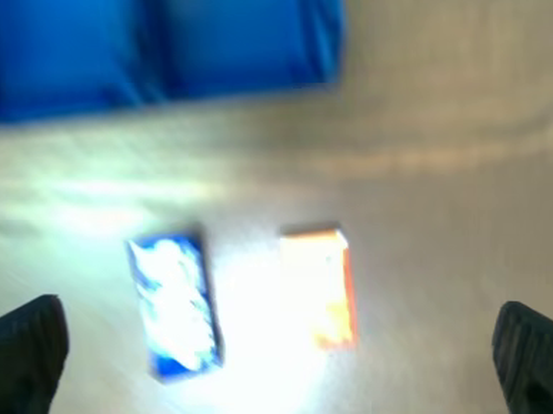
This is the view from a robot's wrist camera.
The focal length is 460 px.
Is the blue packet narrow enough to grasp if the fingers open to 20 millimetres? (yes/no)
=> no
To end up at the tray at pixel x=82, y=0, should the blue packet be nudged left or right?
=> left
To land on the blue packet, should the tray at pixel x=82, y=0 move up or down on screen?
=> down
